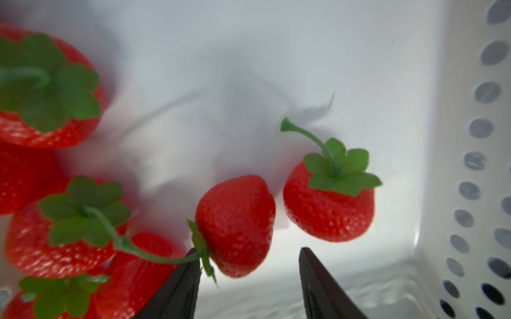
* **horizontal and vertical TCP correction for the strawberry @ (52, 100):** left 6.7 centimetres and up 7.7 centimetres
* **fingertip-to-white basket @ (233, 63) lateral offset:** left 0.9 centimetres
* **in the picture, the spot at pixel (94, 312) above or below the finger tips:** below
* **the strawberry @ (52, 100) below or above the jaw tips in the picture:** above
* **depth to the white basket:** 8.7 centimetres
